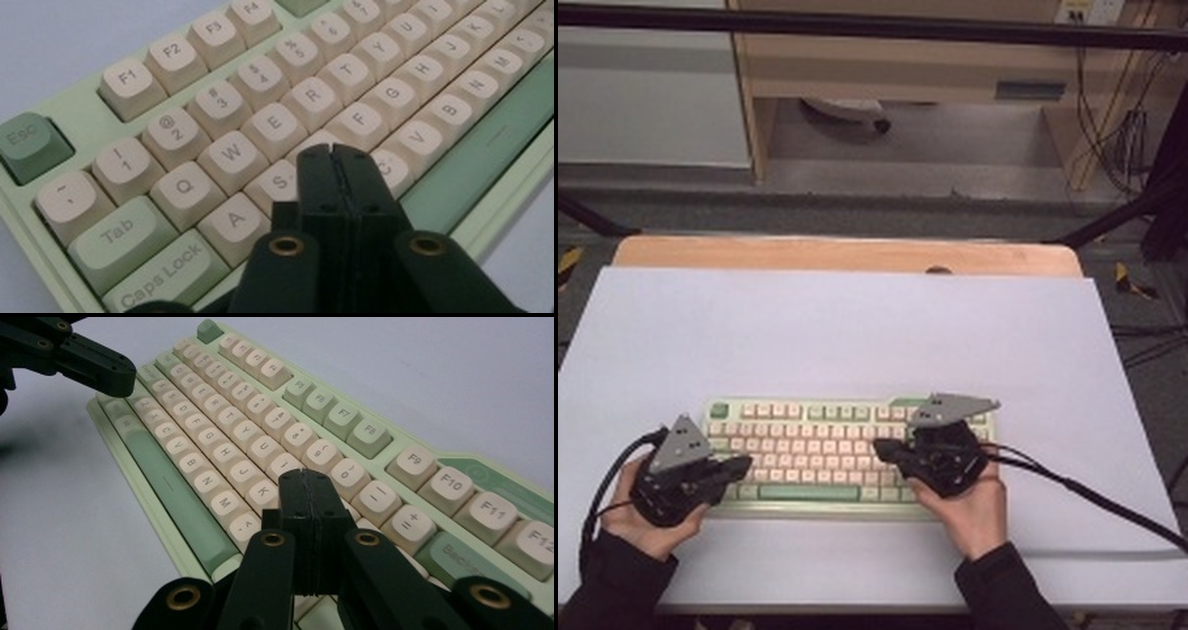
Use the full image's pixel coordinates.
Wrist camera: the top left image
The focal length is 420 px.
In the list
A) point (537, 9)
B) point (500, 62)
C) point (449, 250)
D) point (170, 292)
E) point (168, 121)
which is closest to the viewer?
point (449, 250)

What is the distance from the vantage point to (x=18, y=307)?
14.1 cm

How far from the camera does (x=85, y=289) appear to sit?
119 mm

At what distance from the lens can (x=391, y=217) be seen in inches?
2.89

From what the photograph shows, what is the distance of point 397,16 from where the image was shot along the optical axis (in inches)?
6.97

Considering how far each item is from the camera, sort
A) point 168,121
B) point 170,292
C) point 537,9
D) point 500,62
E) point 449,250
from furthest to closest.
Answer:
1. point 537,9
2. point 500,62
3. point 168,121
4. point 170,292
5. point 449,250

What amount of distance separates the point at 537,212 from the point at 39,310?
0.185 meters

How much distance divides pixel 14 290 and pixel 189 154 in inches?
3.02

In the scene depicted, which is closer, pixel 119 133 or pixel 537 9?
pixel 119 133

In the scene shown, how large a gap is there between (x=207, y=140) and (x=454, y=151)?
0.086m

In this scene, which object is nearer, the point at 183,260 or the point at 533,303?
the point at 183,260

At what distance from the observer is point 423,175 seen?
14.2 centimetres

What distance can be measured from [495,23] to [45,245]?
0.628ft

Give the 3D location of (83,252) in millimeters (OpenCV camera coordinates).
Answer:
(-54, 27, 118)

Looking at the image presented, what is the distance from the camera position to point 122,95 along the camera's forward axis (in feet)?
0.472

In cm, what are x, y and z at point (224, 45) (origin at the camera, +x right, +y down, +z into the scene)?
(-2.0, -4.3, 16.1)

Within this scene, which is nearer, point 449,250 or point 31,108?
point 449,250

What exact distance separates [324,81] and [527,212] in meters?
0.095

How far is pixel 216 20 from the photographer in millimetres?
164

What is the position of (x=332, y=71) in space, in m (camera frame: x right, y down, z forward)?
(0.021, -0.032, 0.158)

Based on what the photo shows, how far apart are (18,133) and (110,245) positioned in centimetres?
4.9

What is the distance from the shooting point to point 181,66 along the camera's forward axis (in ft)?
0.501

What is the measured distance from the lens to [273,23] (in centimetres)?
17.2
